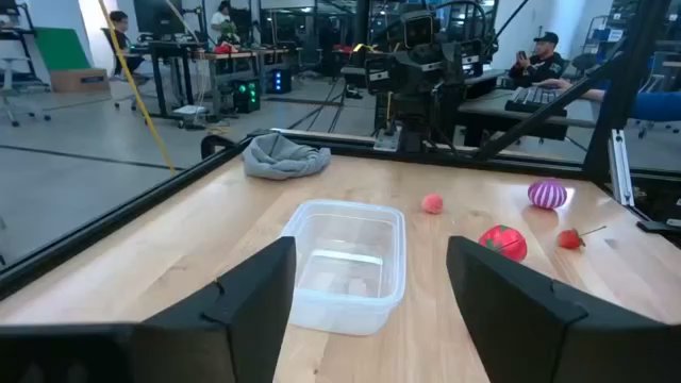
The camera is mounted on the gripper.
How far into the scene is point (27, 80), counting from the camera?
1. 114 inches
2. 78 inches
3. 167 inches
3
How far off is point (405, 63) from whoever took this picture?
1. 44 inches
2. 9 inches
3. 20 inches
3
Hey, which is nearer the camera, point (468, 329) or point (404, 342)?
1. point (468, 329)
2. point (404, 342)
1
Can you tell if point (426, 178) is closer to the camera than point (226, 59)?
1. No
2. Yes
2
